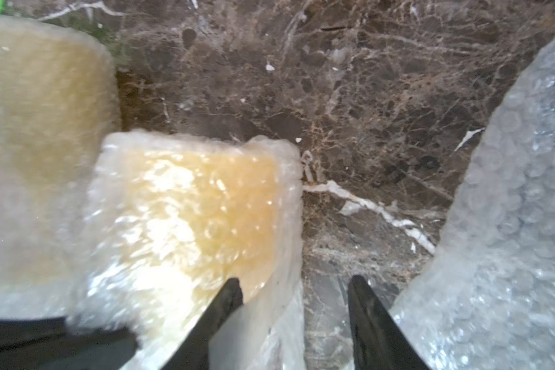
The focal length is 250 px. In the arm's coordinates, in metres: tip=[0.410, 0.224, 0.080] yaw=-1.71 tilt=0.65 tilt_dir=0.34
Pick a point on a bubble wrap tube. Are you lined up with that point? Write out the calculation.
Bubble wrap tube: pixel (31, 89)
Spot straight below the gripper: (330, 244)
Offset right in the image ≈ -0.197 m
Offset up in the image ≈ 0.098 m
Image right, in the arm's axes = (cos(yaw), sin(yaw)) = (cos(-1.71), sin(-1.71)) = (-0.139, -0.990)
Image up, in the arm's axes = (-sin(yaw), cos(yaw)) = (0.990, -0.139)
Move = offset right × image right + offset up × image up = -0.197 × (-0.139, -0.990) + 0.098 × (0.990, -0.139) = (0.124, 0.181) m
Goal = tip + move = (0.410, 0.224) + (0.124, 0.181) = (0.534, 0.405) m
Length of the move = √(0.124² + 0.181²) = 0.219 m
Lined up (within 0.02 m)? 0.219 ≥ 0.02, so no
